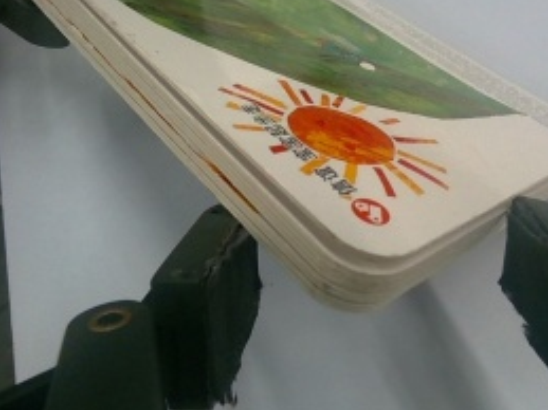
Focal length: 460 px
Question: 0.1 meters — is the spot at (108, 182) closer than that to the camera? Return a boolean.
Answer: false

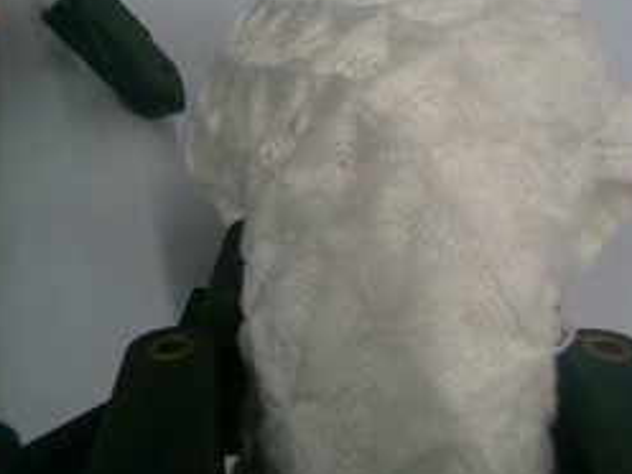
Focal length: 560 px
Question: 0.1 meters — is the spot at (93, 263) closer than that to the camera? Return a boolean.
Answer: false

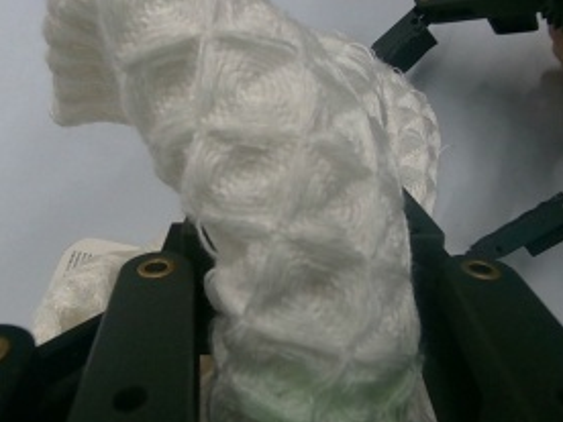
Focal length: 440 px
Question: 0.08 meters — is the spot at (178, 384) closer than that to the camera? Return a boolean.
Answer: true

